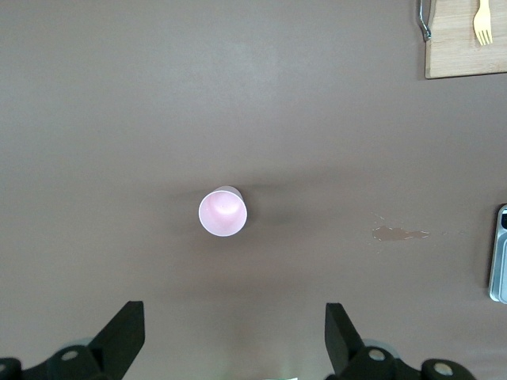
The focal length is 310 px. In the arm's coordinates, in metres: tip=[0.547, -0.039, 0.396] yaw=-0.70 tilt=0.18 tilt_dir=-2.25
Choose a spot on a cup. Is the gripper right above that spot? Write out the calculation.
Cup: at (223, 209)
Going straight down, the gripper lands at: (248, 168)
Error right in the image ≈ -0.049 m
Error up in the image ≈ -0.072 m
Image right, in the arm's axes = (cos(yaw), sin(yaw)) = (cos(-0.70), sin(-0.70)) = (0.765, -0.644)
Image up, in the arm's axes = (-sin(yaw), cos(yaw)) = (0.644, 0.765)
Move = error right * image right + error up * image up = -0.049 * (0.765, -0.644) + (-0.072) * (0.644, 0.765) = (-0.084, -0.024) m
Target = tip + move = (0.547, -0.039) + (-0.084, -0.024) = (0.463, -0.063) m
Length of the move = sqrt((-0.084)^2 + (-0.024)^2) = 0.087 m
Lined up (within 0.02 m)? 0.087 >= 0.02, so no
